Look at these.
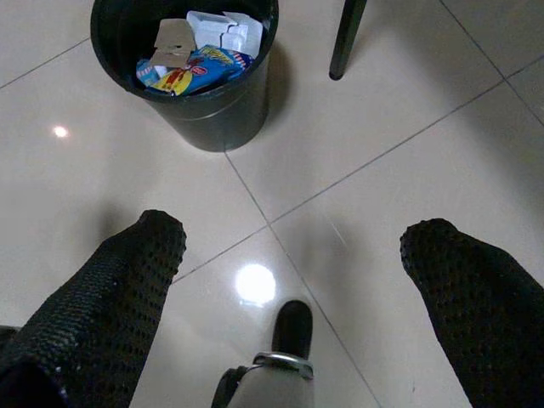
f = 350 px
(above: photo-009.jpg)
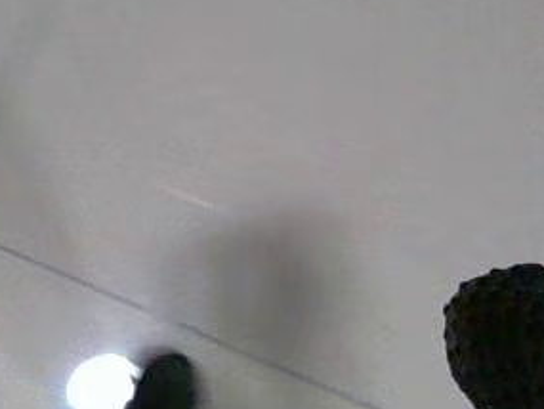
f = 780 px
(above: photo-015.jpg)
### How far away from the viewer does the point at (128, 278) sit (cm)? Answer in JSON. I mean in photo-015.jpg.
{"value_cm": 61.1}

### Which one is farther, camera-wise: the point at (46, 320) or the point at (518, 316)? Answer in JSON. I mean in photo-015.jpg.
{"value": "point at (46, 320)"}

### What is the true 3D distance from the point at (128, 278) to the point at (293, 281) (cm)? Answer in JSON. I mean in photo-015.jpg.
{"value_cm": 13.3}

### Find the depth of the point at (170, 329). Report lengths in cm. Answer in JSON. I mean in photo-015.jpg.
{"value_cm": 60.7}

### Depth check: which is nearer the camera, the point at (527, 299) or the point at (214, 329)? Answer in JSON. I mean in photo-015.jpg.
{"value": "point at (527, 299)"}

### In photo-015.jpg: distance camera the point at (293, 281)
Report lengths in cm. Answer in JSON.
{"value_cm": 62.4}

